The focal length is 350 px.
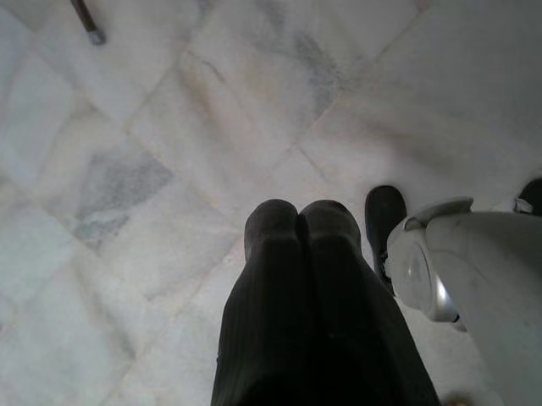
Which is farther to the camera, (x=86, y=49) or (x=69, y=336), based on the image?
(x=69, y=336)

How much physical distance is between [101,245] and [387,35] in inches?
26.40

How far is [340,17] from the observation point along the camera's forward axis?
590 millimetres

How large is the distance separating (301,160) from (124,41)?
0.408 metres

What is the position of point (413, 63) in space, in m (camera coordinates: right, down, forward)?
(0.232, -0.233, 0.573)

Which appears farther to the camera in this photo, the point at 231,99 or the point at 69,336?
the point at 69,336

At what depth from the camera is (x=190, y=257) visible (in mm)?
669

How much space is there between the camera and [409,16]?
57.3cm

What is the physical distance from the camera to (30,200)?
72.3cm

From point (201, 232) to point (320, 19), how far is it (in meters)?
0.437

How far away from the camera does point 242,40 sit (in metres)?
0.617

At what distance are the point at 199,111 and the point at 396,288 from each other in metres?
0.469

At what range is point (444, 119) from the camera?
0.571 metres

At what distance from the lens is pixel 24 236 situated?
2.411 ft

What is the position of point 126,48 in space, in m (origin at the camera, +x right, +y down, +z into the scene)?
(-0.280, -0.292, 0.650)

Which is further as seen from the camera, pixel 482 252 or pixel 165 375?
pixel 165 375

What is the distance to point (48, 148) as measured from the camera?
70.1 cm

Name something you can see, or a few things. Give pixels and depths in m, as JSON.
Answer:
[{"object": "pale marble floor tiles", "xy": [169, 151], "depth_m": 0.654}]
